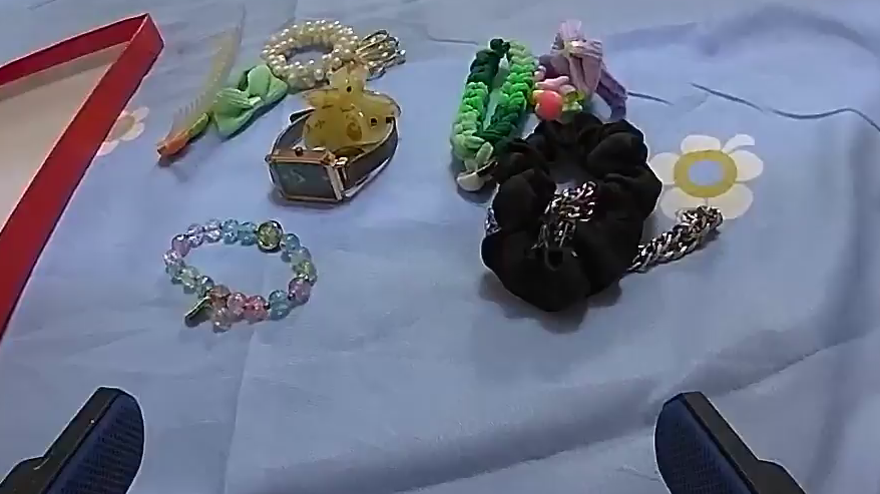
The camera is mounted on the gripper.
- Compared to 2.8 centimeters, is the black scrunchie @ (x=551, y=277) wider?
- Yep.
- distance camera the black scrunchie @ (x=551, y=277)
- Around 18.8 centimeters.
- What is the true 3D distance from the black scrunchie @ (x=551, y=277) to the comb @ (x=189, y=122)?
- Around 22.0 centimeters.
